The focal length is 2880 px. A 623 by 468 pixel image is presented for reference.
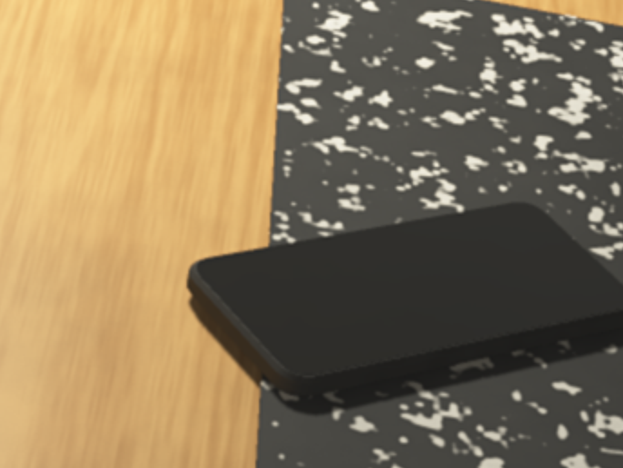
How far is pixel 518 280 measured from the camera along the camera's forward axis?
956 mm

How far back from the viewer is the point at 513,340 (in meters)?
0.928

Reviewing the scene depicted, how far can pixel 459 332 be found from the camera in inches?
36.31

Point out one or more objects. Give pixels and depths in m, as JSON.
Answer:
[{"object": "phone", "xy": [408, 296], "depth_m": 0.934}]

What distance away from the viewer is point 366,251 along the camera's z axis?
3.125 ft
